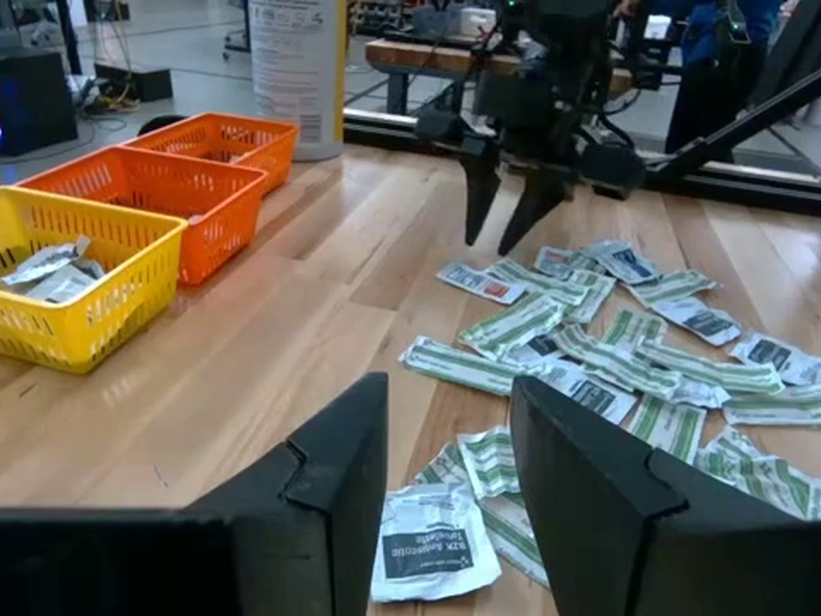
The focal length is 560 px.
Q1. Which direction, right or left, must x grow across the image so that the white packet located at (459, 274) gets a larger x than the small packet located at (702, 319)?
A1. left

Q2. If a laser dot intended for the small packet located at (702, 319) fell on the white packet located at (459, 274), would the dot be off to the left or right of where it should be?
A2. left

